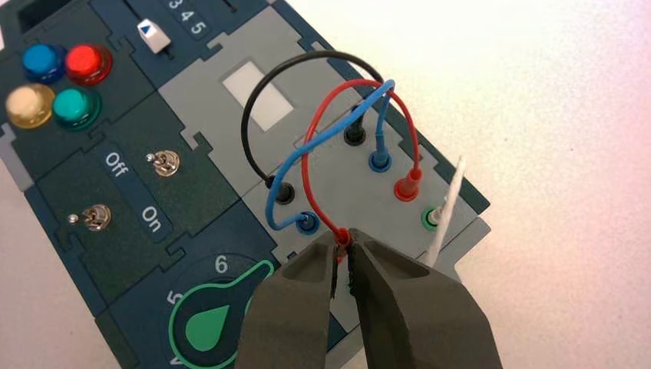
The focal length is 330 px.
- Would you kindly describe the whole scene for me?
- A dark gripper reaches in from the bottom edge over a board made of dark blue, dark green and grey sections, resting on a pale surface. The board carries coloured round buttons, two metal toggle switches, a green-outlined dial and a grey area with black, blue and red cables plugged in. A white plug sits at a green-ringed socket near the board's right edge.
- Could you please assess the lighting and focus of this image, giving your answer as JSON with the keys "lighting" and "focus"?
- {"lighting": "bright, with the pale surface on the right nearly washed out", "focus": "mostly clear"}
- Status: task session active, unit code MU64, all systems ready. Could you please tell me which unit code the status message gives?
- The unit code is MU64.
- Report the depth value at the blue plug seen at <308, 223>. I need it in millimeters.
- About 174 millimetres
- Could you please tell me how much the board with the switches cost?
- I'm sorry, but the price of the board can't be told from the photo.
